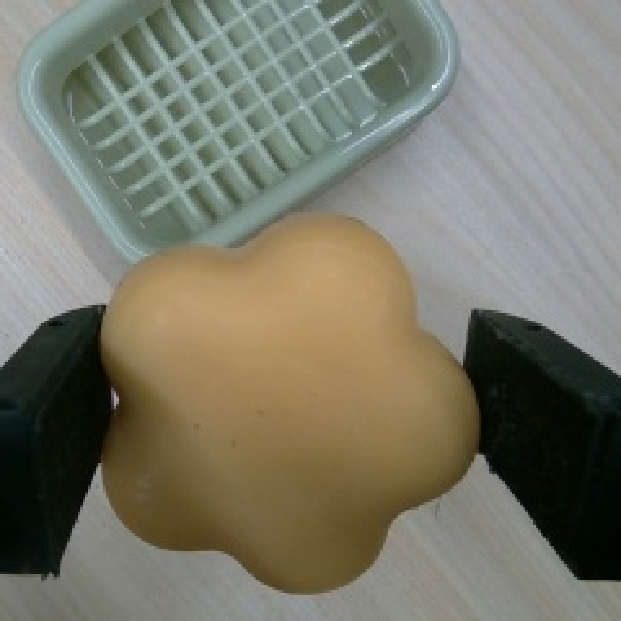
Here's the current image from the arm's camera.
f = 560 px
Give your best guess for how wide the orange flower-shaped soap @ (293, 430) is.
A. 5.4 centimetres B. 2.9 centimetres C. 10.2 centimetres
A
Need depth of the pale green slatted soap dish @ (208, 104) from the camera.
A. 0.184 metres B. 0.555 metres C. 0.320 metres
A
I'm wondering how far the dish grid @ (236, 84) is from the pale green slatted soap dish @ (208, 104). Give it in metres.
0.012 metres
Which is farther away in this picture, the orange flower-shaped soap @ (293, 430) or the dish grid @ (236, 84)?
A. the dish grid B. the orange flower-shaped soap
A
